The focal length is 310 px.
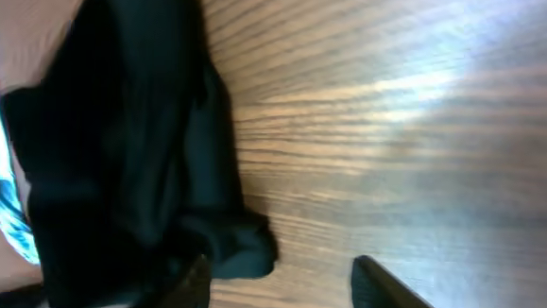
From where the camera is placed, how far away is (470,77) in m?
0.15

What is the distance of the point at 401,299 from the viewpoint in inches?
2.50

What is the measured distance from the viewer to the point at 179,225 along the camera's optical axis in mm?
259

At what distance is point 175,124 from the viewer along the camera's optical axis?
9.37 inches

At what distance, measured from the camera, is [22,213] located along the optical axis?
606 mm

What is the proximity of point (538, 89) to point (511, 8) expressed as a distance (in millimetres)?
38

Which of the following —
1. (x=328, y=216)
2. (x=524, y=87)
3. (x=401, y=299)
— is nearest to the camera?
(x=401, y=299)

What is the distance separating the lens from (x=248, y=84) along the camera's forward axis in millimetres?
224

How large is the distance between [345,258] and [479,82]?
0.451 ft

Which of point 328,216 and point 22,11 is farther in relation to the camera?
point 22,11

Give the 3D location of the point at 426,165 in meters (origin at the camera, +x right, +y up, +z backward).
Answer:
(0.086, -0.007, -0.169)

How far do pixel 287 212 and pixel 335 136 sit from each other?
73 millimetres

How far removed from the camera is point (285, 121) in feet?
0.70

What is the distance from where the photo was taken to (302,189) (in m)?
0.22

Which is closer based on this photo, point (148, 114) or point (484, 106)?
point (484, 106)

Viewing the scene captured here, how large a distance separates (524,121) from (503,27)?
4.4cm

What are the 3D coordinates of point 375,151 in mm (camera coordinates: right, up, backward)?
(61, 1, -183)

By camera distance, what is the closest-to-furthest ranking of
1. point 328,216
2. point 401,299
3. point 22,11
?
point 401,299 → point 328,216 → point 22,11

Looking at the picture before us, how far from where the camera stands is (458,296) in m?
0.18

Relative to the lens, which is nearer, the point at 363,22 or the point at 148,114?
the point at 363,22

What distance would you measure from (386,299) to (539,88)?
13.3 centimetres

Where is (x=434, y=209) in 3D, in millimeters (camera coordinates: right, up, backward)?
(92, -32, -172)
